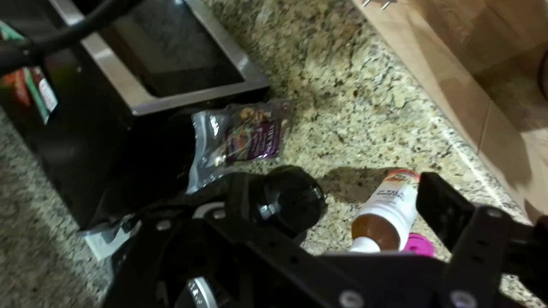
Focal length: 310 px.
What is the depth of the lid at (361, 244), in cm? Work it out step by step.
Real span ≈ 2.8 cm
Edge pixels: (352, 244), (378, 244)
Span in pixels = 378 - 352 = 26 px
Distance = focal length × real span / span in pixels = 310 × 2.8 / 26 = 33.4 cm
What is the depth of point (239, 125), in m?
0.514
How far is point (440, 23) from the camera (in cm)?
109.4
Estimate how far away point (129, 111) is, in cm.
35.6
